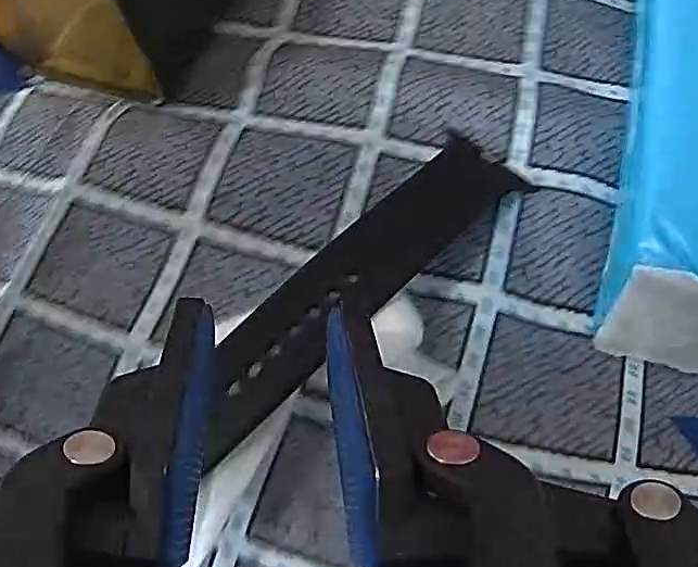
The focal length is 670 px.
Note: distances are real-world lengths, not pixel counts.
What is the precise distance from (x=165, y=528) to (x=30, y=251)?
13.9 cm

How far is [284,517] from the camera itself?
0.509 feet

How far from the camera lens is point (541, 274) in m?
0.173

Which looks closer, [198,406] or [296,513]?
[198,406]

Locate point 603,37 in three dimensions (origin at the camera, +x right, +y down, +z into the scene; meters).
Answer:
(0.087, -0.077, 0.201)

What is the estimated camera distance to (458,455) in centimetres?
8.4

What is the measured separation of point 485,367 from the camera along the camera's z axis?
165 millimetres

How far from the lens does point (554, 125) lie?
18.9cm

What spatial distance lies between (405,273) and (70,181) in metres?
0.108

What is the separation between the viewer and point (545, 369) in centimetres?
16.3

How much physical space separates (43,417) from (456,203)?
0.414 feet

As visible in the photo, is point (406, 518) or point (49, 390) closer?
point (406, 518)

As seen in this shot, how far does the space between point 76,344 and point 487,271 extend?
0.372 feet

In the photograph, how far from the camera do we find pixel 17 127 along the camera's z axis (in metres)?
0.206

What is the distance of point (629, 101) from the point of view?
19.0 centimetres

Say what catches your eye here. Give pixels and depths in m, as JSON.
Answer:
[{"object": "black strap", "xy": [366, 248], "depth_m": 0.169}]

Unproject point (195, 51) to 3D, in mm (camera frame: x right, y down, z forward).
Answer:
(-50, -76, 207)

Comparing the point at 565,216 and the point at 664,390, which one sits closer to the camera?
the point at 664,390
